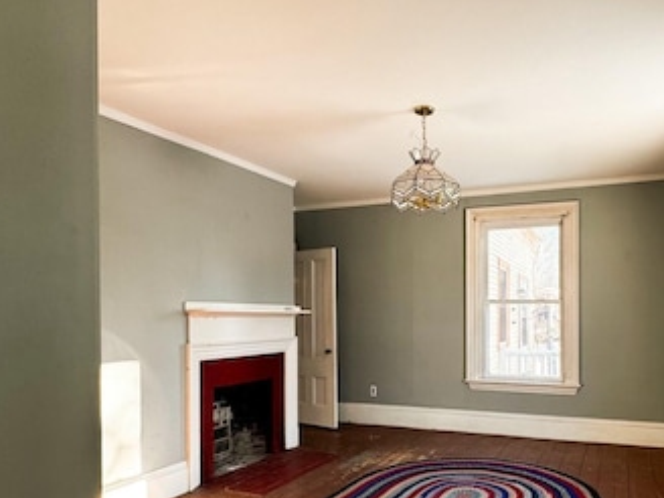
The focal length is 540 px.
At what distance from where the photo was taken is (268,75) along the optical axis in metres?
3.08

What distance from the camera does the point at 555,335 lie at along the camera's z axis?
16.4 feet

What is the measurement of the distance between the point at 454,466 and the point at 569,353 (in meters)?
1.69

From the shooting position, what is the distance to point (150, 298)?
12.6 feet

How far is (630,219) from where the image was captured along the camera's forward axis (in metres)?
4.67

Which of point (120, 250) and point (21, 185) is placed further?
point (120, 250)

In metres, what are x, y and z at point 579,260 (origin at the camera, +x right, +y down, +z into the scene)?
(2.37, 0.11, 4.85)

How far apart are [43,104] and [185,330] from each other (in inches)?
115

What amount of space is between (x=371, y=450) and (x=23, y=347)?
13.0ft

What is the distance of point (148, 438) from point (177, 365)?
1.69 feet

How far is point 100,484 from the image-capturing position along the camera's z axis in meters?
1.30

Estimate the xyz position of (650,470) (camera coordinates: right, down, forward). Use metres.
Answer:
(2.45, 1.70, 3.64)

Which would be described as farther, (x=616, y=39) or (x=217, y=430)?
(x=217, y=430)

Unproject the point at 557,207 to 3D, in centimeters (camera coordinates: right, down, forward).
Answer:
(219, -39, 501)

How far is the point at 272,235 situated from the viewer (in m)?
4.99

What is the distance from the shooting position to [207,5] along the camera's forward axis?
2478 millimetres

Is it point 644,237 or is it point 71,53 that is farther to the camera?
point 644,237

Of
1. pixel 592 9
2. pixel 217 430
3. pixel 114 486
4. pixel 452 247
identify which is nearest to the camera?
pixel 592 9

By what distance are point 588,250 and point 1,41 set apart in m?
4.72

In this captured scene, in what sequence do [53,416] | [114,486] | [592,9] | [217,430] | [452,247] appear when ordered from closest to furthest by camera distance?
[53,416], [592,9], [114,486], [217,430], [452,247]

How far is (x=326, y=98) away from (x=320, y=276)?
9.17 feet

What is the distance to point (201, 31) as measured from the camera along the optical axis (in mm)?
2696

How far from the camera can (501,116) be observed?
3430 millimetres
